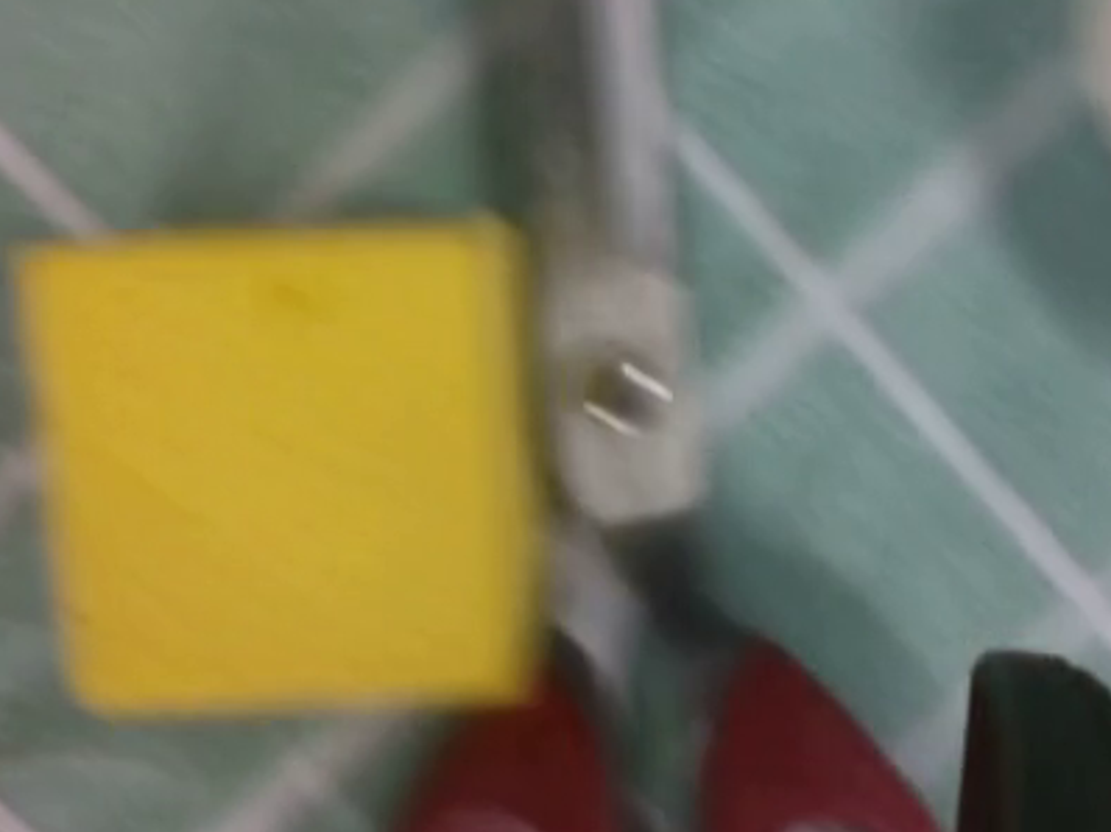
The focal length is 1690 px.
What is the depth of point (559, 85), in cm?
15.4
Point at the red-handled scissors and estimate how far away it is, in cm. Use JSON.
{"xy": [523, 785], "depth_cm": 16.1}
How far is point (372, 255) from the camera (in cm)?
12.7
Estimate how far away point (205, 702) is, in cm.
13.1
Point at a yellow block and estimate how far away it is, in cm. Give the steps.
Position in the image: (294, 498)
Opposite edges: (271, 233), (292, 705)
Apparent span = √((292 − 271)² + (705 − 233)²) = 472 px
Physical span ≈ 3.6 cm
Depth = focal length × physical span ÷ apparent span = 1690 × 3.6 ÷ 472 = 12.9 cm
